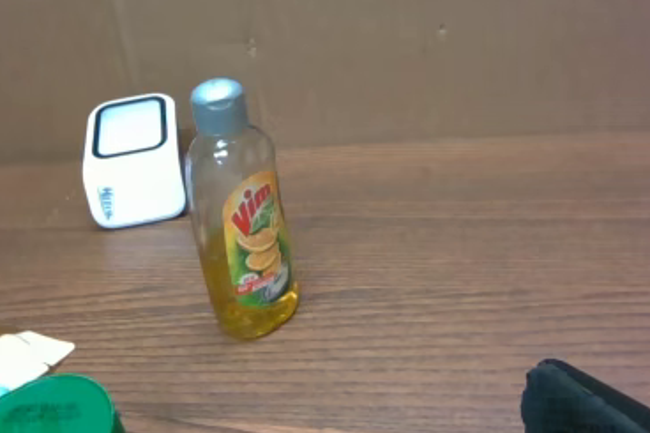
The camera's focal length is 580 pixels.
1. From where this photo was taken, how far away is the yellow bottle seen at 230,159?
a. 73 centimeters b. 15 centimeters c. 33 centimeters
c. 33 centimeters
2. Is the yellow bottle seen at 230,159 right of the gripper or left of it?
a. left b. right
a. left
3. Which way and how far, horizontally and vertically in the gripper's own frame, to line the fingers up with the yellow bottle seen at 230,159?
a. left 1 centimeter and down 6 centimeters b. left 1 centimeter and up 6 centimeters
a. left 1 centimeter and down 6 centimeters
